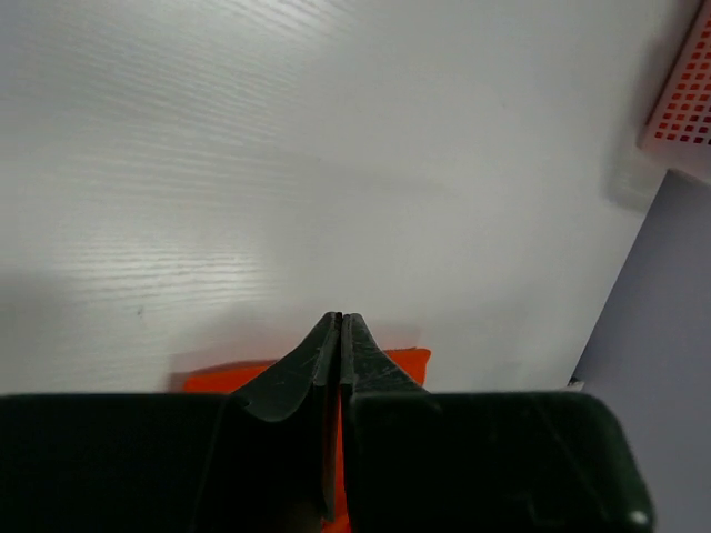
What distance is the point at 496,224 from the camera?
388 mm

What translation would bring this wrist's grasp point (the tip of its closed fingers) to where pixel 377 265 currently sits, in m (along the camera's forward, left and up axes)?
(0.161, -0.019, 0.021)

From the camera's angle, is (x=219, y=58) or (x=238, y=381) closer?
(x=219, y=58)

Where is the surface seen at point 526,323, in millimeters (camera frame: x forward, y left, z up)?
(513, -198, -60)

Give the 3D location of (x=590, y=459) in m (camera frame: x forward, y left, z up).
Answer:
(0.031, -0.016, -0.013)

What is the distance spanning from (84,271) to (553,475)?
212 millimetres

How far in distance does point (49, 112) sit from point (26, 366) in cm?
11.1

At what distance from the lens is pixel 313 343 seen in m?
0.11

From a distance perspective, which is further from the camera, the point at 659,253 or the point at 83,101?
the point at 659,253

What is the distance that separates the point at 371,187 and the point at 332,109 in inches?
2.29

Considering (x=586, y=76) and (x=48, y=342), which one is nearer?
(x=48, y=342)

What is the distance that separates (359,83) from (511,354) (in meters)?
0.39

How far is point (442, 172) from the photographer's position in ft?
1.04

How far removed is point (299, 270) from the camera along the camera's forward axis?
0.27m

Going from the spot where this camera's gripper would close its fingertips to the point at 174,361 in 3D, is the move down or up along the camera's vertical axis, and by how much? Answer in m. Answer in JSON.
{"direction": "down", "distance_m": 0.033}

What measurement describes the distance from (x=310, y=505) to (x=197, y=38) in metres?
0.19

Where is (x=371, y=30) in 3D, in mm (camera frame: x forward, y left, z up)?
(234, -7, 131)

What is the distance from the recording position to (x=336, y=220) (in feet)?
0.89

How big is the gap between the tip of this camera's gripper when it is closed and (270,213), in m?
0.11

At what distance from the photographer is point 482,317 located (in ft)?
1.44

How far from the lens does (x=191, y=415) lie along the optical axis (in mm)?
33

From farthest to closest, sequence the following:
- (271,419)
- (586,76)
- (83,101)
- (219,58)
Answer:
1. (586,76)
2. (219,58)
3. (83,101)
4. (271,419)

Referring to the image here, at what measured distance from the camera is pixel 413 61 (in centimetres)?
25.9

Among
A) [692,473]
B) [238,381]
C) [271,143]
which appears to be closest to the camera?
[271,143]

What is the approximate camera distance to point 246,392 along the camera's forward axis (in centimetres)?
8.0

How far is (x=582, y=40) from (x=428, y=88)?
0.605 ft

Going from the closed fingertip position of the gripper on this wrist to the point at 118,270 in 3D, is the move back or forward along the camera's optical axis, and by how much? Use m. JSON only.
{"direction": "forward", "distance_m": 0.051}
